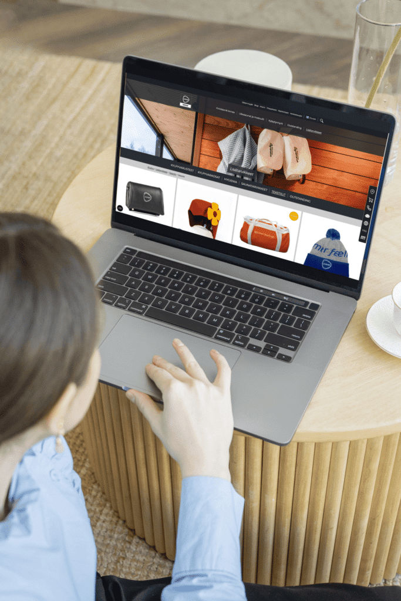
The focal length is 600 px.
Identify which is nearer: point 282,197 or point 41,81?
point 282,197

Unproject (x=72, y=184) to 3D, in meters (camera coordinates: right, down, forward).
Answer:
(-0.28, -0.25, 1.31)

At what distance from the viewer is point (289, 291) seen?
1042mm

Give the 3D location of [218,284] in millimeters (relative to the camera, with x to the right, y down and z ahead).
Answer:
(32, -28, 1049)

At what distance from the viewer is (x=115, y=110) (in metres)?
2.65

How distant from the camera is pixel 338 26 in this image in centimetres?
333

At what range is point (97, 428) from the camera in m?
1.25

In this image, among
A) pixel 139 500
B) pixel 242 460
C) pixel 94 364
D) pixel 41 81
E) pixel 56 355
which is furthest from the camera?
pixel 41 81

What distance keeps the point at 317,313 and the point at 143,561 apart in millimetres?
752

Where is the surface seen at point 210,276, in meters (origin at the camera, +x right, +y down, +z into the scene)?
(0.02, -0.04, 1.06)

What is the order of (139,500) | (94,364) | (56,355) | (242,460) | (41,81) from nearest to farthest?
(56,355)
(94,364)
(242,460)
(139,500)
(41,81)

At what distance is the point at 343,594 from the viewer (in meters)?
0.93

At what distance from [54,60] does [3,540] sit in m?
2.77

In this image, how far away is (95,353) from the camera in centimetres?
74

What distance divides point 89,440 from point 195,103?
0.79 m

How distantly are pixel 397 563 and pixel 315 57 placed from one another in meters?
2.63

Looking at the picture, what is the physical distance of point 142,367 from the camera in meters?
0.93

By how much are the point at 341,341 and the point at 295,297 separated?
0.11 metres

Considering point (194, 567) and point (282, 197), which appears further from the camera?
point (282, 197)

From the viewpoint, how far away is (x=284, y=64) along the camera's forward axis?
1306mm

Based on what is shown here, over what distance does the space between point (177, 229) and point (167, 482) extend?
0.48m

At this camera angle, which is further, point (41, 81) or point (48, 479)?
point (41, 81)

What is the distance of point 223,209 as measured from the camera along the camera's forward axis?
1.06 meters
